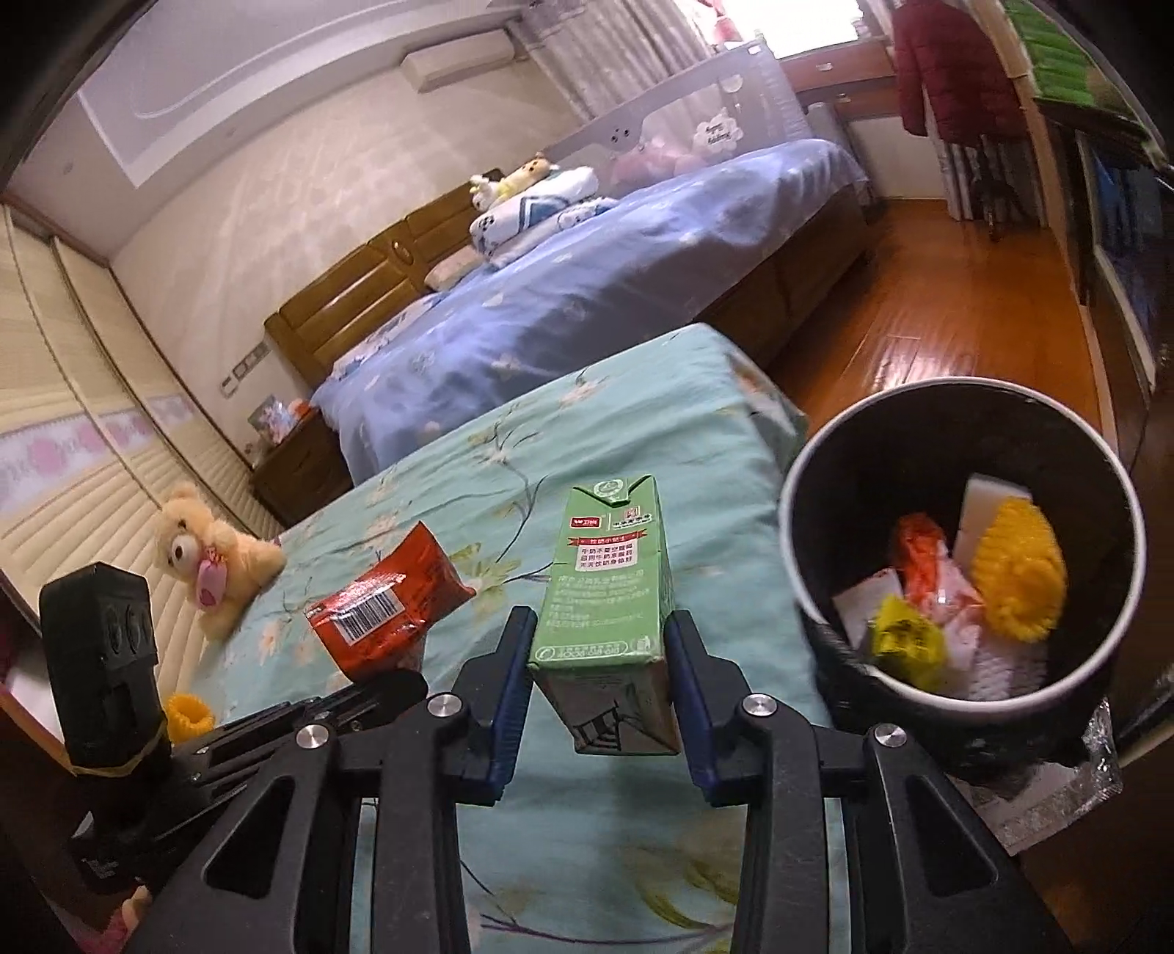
Would getting the round black bin at pixel [808, 529] to the boxy green milk carton at pixel [606, 588] involve moving it closer to the camera or farther from the camera?
closer

Relative position in the image: is the round black bin at pixel [808, 529] right or left of the boxy green milk carton at pixel [606, 588]?
right

Is the 2 cm opening of the gripper wide enough for the boxy green milk carton at pixel [606, 588]?
nope

